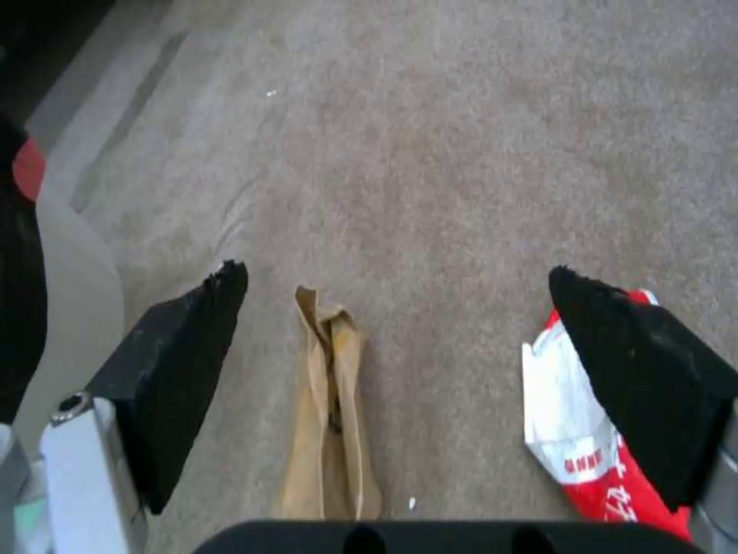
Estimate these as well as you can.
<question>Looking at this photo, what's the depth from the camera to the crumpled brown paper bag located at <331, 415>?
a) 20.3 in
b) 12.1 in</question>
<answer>b)</answer>
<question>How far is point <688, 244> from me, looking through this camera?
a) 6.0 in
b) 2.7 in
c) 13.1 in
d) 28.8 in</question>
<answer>c)</answer>
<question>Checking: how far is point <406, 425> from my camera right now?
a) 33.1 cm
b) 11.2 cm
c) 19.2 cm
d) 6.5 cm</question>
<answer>a)</answer>
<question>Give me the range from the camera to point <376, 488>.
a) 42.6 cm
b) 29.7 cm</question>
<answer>b)</answer>
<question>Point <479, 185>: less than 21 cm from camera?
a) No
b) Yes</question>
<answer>a)</answer>
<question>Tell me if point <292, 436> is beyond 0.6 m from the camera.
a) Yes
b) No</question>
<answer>b)</answer>
